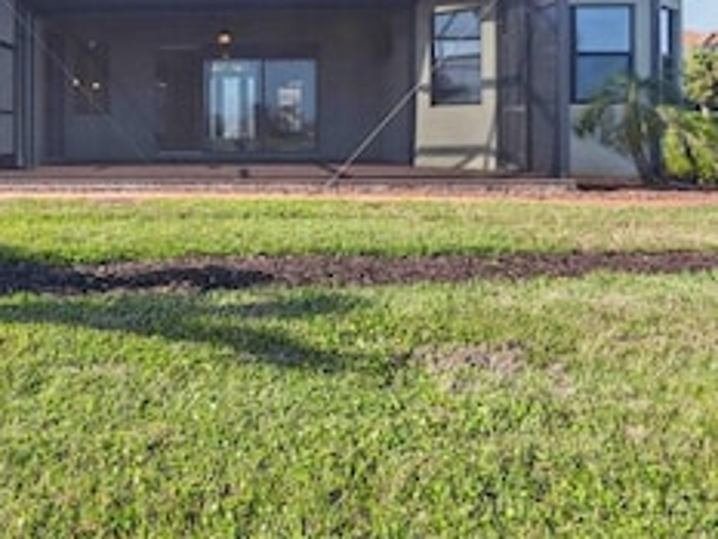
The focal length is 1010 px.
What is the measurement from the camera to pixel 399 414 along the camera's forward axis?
4649 millimetres

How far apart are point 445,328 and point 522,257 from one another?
2608mm

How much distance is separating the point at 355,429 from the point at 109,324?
199 centimetres

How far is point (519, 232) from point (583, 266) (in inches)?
52.2

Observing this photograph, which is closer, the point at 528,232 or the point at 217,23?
the point at 528,232

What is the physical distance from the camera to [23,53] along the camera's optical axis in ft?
52.2

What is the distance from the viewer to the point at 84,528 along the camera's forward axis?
3.54 meters

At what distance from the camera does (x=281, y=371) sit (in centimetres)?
519

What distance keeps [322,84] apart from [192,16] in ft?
9.11

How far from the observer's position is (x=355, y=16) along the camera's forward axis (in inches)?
724

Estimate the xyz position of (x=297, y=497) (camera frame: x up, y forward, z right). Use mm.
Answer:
(-811, 3828, -243)

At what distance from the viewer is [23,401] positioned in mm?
4540

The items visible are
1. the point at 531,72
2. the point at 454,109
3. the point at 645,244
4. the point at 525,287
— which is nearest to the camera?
the point at 525,287

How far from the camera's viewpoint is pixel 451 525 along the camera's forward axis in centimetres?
374

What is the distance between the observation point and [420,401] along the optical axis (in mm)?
4828

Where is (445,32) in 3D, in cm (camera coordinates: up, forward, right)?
(380, 1611, 134)

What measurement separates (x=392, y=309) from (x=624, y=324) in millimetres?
1334

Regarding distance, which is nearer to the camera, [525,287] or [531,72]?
[525,287]

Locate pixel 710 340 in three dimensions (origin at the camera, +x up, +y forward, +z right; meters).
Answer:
(-0.35, 6.08, 1.90)

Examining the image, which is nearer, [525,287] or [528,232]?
[525,287]

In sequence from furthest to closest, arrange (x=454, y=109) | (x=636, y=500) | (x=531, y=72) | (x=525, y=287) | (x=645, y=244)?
(x=454, y=109), (x=531, y=72), (x=645, y=244), (x=525, y=287), (x=636, y=500)

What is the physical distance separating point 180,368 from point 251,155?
554 inches

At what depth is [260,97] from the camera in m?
19.2
